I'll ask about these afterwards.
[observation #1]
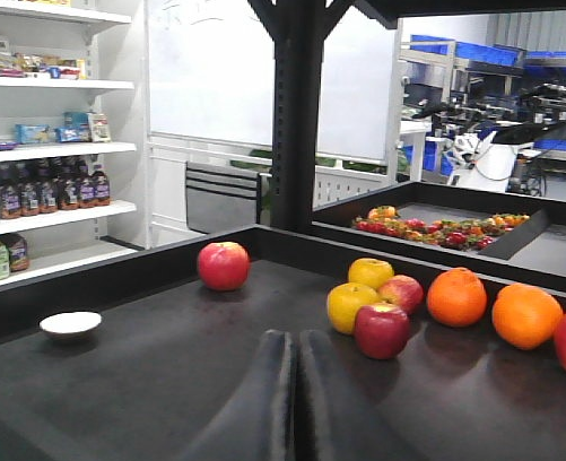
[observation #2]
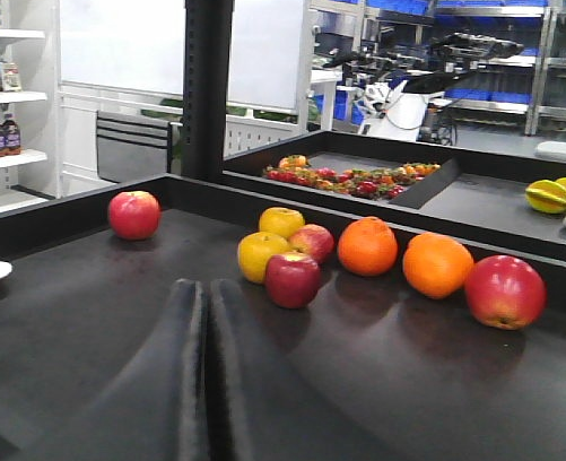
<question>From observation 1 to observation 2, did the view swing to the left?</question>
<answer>No.</answer>
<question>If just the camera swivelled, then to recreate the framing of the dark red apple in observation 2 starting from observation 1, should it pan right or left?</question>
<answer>Right.</answer>
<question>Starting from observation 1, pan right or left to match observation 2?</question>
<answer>Right.</answer>
